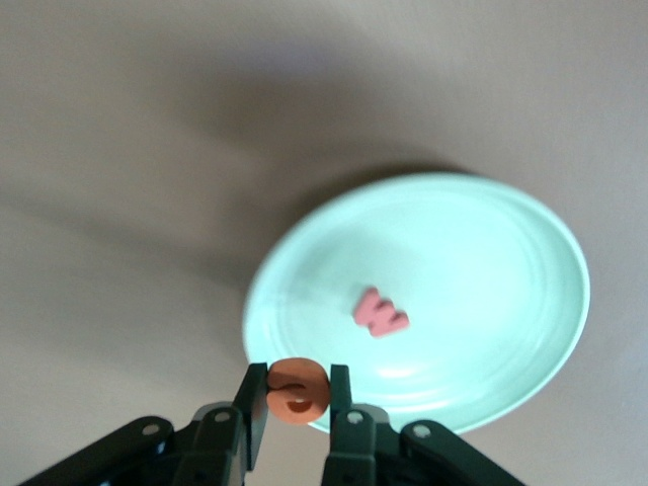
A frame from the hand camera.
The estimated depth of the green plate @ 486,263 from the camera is 23.3 cm.
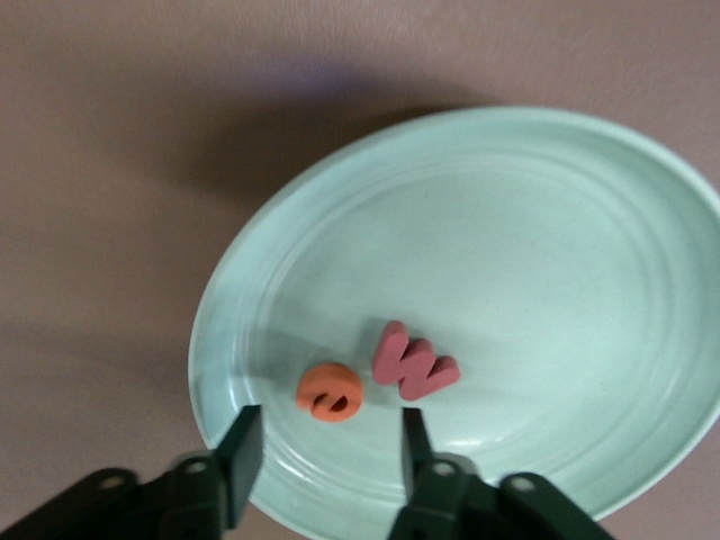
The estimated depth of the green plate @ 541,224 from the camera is 15.3 cm.
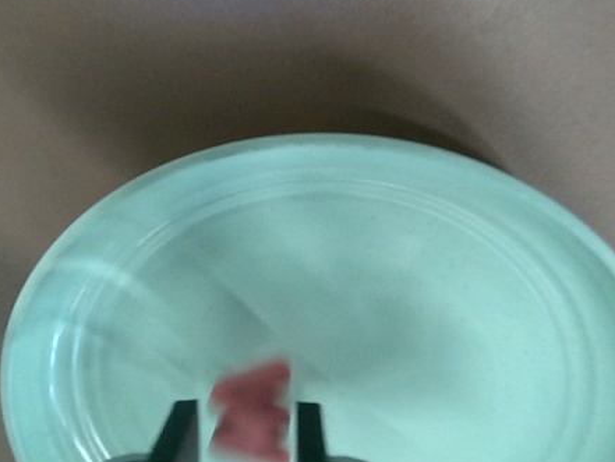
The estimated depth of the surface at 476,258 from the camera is 15.6 cm.
